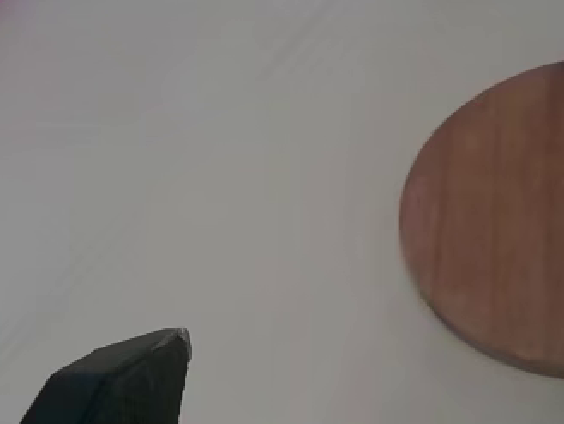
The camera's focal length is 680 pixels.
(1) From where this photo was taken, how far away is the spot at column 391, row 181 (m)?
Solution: about 0.272 m
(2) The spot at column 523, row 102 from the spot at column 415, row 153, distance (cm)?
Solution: about 4.7 cm
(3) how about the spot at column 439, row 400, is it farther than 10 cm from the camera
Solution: yes
